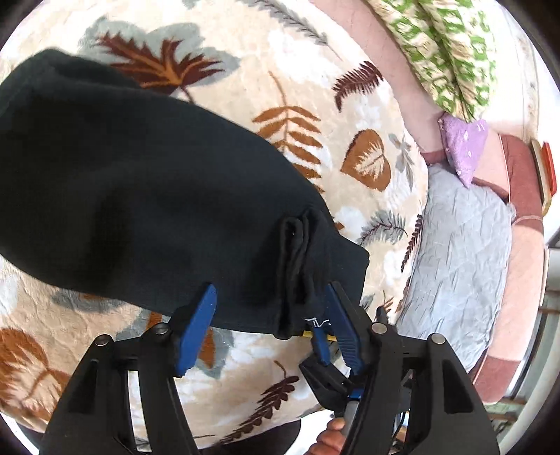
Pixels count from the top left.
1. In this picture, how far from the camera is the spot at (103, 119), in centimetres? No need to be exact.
9 centimetres
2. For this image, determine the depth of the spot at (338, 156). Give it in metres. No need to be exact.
0.25 metres
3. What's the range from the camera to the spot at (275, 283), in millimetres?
178 millimetres
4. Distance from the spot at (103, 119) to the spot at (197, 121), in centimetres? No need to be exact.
6 centimetres
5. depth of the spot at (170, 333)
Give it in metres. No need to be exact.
0.07 metres
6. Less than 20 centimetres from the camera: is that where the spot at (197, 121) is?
yep
